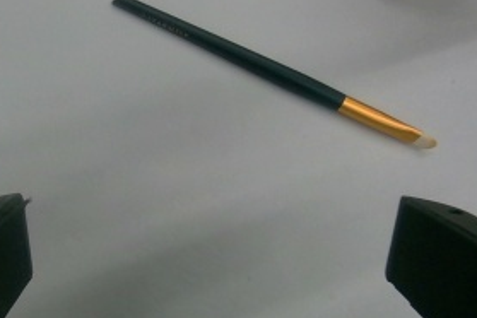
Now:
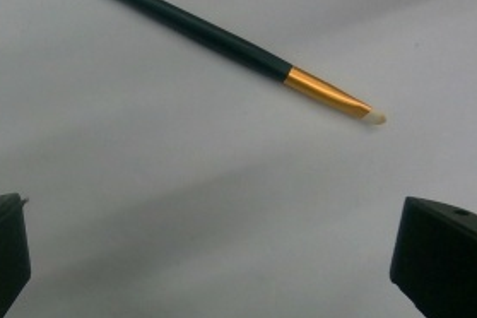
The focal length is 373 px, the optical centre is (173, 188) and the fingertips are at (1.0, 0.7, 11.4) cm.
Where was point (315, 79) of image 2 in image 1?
[368, 107]
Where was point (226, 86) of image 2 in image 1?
[285, 113]
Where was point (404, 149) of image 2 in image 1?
[456, 172]
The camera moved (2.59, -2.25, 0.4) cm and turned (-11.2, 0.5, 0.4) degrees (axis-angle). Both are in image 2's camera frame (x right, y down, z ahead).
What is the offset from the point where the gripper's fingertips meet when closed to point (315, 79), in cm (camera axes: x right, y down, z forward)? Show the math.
In image 1: (368, 107)
Lens distortion: small
With the camera's turn undone = (368, 107) rotated by (11.2, -0.5, -0.4) degrees = (376, 25)
Disparity in x = 376 − 315 = 61 px
Pixels from centre = 376 − 173 = 203 px
Depth = (focal length × move right − pixels from centre × move ahead) ÷ disparity = (373 × 2.59 − 203 × 0.4) ÷ 61 = (966.07 − 81.2) ÷ 61 = 884.87 ÷ 61 = 14.5 cm
Right of the camera = (x − centre x) × depth ÷ focal length = (315 − 173) × 14.5 ÷ 373 = 5.5 cm
Down from the camera = (y − centre y) × depth ÷ focal length = (79 − 188) × 14.5 ÷ 373 = -4.2 cm
From the fingertips = (right, down, depth) − fingertips = (5.5, -4.2, 14.5) − (1.0, 0.7, 11.4) = (4.5, -4.9, 3.1) cm
Between the fingers? no
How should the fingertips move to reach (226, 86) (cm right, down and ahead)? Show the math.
In image 1: (285, 113)
Lens distortion: small
With the camera's turn undone = (285, 113) rotated by (11.2, -0.5, -0.4) degrees = (287, 32)
Disparity in x = 287 − 226 = 61 px
Pixels from centre = 287 − 173 = 114 px
Depth = (focal length × move right − pixels from centre × move ahead) ÷ disparity = (373 × 2.59 − 114 × 0.4) ÷ 61 = (966.07 − 45.6) ÷ 61 = 920.47 ÷ 61 = 15.1 cm
Right of the camera = (x − centre x) × depth ÷ focal length = (226 − 173) × 15.1 ÷ 373 = 2.1 cm
Down from the camera = (y − centre y) × depth ÷ focal length = (86 − 188) × 15.1 ÷ 373 = -4.1 cm
From the fingertips = (right, down, depth) − fingertips = (2.1, -4.1, 15.1) − (1.0, 0.7, 11.4) = (1.1, -4.8, 3.7) cm
Between the fingers? no
